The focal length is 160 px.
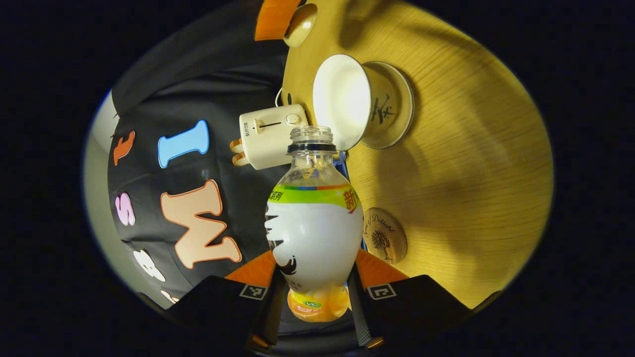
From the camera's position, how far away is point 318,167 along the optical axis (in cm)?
9.1

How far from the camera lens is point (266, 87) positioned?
61.1 centimetres

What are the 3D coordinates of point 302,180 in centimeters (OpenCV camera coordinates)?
(-0.9, -0.1, 8.6)

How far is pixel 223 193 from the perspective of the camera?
1.765 ft

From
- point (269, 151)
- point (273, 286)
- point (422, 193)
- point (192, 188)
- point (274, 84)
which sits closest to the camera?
point (273, 286)

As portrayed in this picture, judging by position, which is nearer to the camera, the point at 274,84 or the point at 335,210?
the point at 335,210

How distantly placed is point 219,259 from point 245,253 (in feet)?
0.405

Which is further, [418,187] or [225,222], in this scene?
[225,222]

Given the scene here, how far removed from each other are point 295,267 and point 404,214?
5.41 inches

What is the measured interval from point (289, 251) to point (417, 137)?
0.142m

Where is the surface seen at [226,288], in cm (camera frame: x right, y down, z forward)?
(-4.9, 6.4, 5.5)

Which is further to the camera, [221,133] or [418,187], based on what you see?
[221,133]

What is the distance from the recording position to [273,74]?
637mm

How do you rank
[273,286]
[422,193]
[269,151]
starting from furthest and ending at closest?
[269,151], [422,193], [273,286]

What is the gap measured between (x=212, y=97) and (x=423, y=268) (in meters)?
0.933

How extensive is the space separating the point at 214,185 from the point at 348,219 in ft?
2.050

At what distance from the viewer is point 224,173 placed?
0.554 m

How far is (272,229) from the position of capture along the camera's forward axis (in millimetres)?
80

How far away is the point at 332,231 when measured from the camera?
0.244 feet

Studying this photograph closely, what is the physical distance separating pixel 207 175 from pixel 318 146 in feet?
2.063

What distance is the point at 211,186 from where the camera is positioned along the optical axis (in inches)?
20.71

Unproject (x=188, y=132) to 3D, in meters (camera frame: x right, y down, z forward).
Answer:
(-0.584, -0.250, 0.495)

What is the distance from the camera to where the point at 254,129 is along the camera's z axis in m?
0.314
